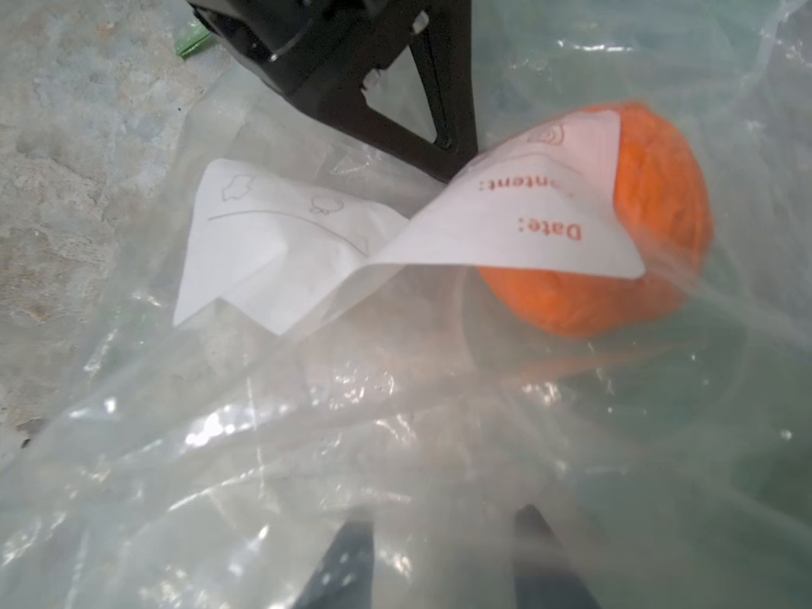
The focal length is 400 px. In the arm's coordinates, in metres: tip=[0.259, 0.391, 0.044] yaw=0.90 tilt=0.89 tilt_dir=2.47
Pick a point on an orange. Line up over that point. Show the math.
Orange: at (660, 167)
Spot straight below the gripper: (437, 520)
Error right in the picture ≈ 0.055 m
Error up in the picture ≈ 0.076 m
Picture right, in the arm's axes = (cos(yaw), sin(yaw)) = (cos(0.90), sin(0.90)) = (0.622, 0.783)
Picture up, in the arm's axes = (-sin(yaw), cos(yaw)) = (-0.783, 0.622)
Move = error right · picture right + error up · picture up = 0.055 · (0.622, 0.783) + 0.076 · (-0.783, 0.622) = (-0.025, 0.090) m
Target = tip + move = (0.259, 0.391) + (-0.025, 0.090) = (0.234, 0.481) m
Distance to move = √((-0.025)² + 0.090²) = 0.093 m
Lined up before the move (within 0.02 m)? 0.093 ≥ 0.02, so no
